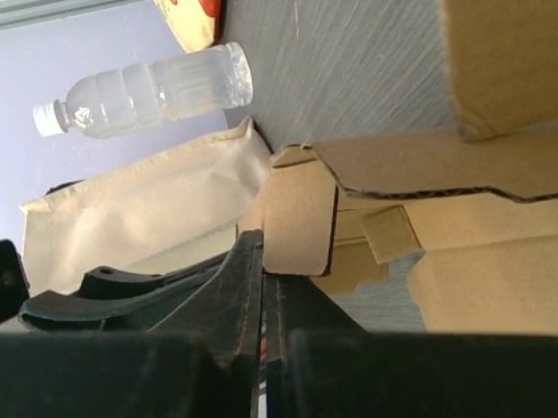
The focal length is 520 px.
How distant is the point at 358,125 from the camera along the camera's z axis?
283mm

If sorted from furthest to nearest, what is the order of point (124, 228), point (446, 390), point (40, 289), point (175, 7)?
point (175, 7) → point (124, 228) → point (40, 289) → point (446, 390)

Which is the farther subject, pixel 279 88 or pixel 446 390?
pixel 279 88

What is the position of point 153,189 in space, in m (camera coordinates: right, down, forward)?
(-0.121, -0.019, 0.505)

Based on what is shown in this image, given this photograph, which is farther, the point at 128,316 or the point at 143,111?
the point at 143,111

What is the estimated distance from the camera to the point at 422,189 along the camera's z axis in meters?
0.096

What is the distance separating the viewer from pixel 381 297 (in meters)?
0.327

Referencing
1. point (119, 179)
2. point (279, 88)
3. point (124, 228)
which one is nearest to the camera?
point (279, 88)

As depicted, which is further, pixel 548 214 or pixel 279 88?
pixel 279 88

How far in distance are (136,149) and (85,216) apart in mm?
292

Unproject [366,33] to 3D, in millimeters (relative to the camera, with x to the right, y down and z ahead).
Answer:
(41, -82, 241)

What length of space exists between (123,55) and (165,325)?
0.795m

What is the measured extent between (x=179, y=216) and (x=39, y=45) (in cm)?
48.9

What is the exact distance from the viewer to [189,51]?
67.0 cm

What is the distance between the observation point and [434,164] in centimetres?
10.2

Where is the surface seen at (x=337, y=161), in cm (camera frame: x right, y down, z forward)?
(1.2, -1.0, 10.7)

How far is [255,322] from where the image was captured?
0.088 metres

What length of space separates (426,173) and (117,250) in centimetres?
40.9

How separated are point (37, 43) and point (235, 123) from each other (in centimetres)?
36.2

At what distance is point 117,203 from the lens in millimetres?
507

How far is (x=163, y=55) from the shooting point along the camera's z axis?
81.6cm

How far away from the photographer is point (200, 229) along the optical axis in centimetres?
46.5

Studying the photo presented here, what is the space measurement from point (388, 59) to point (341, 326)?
0.170m
